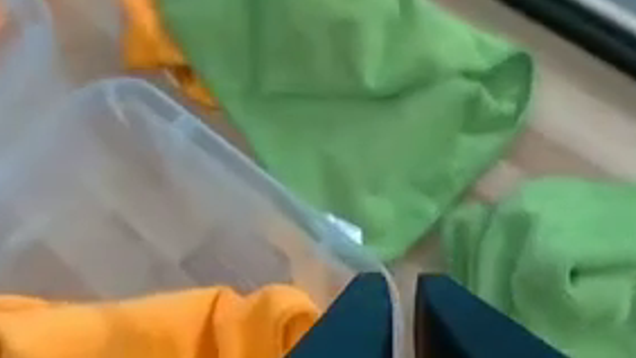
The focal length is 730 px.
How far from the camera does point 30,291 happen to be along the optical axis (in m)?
0.457

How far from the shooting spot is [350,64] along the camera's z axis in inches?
17.79

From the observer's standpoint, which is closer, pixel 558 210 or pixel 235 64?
pixel 558 210

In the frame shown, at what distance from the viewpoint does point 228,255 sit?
45.1 cm

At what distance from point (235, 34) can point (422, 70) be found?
0.382 feet

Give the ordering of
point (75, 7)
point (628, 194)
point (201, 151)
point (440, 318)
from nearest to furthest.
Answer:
point (440, 318)
point (201, 151)
point (628, 194)
point (75, 7)

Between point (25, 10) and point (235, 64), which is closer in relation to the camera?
point (25, 10)

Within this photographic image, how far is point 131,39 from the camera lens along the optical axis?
49.1cm

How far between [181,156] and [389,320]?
25.0cm

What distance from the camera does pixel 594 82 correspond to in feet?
1.547

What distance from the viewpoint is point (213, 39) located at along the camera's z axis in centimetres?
45.2

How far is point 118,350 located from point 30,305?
0.046 meters

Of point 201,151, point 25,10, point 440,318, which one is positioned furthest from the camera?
point 25,10

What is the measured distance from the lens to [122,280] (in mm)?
452

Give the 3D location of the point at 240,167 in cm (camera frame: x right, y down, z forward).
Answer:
(-3.2, -0.5, 30.9)

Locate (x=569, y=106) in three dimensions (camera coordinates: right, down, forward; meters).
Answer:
(0.161, -0.046, 0.466)

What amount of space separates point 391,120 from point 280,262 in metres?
0.111

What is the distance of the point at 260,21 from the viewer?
1.465 ft

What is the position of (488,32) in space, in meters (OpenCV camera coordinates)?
(0.116, -0.099, 0.495)

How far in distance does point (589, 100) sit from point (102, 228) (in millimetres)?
321

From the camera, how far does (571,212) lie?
0.396 meters

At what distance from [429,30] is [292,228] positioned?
0.669 ft

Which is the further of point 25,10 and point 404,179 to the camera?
point 404,179
